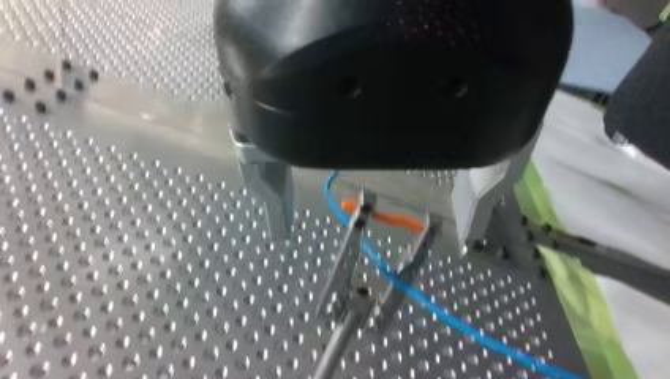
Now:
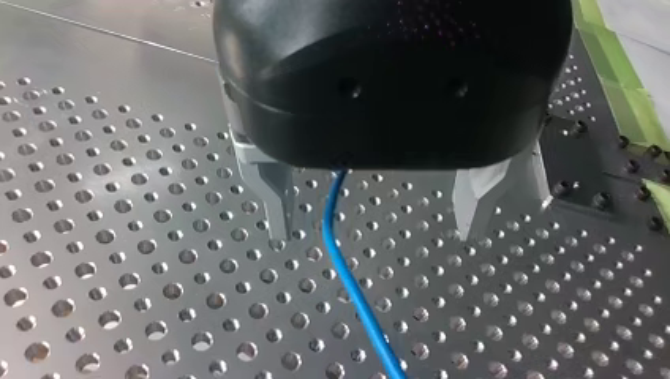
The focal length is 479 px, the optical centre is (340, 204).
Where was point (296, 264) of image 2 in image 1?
[290, 272]
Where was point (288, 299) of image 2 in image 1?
[284, 291]
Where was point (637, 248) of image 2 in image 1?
[527, 286]
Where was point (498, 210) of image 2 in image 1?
[430, 253]
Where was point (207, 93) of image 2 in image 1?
[230, 166]
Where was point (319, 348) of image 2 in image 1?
[305, 320]
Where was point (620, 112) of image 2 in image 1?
[524, 201]
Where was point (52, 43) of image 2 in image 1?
[125, 126]
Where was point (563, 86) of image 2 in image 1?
hidden
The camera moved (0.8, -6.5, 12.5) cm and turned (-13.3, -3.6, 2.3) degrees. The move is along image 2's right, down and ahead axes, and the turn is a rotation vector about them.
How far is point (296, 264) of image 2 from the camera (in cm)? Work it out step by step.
Same point in image 1: (290, 272)
Lens distortion: small
With the camera's turn undone = (290, 272) rotated by (13.3, 3.6, -2.3) degrees = (321, 162)
Shift in y = 162 - 264 = -102 px
Pixels from centre = 162 - 204 = -42 px
Depth = (focal length * move down - pixels from centre * move ahead) / shift = (479 * (-6.5) - (-42) * 12.5) / (-102) = (-3113.5 - (-525)) / (-102) = -2588.5 / (-102) = 25.4 cm
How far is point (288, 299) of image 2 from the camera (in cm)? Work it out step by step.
Same point in image 1: (284, 291)
Lens distortion: small
With the camera's turn undone = (284, 291) rotated by (13.3, 3.6, -2.3) degrees = (316, 180)
Shift in y = 180 - 299 = -119 px
Pixels from centre = 180 - 204 = -24 px
Depth = (focal length * move down - pixels from centre * move ahead) / shift = (479 * (-6.5) - (-24) * 12.5) / (-119) = (-3113.5 - (-300)) / (-119) = -2813.5 / (-119) = 23.6 cm
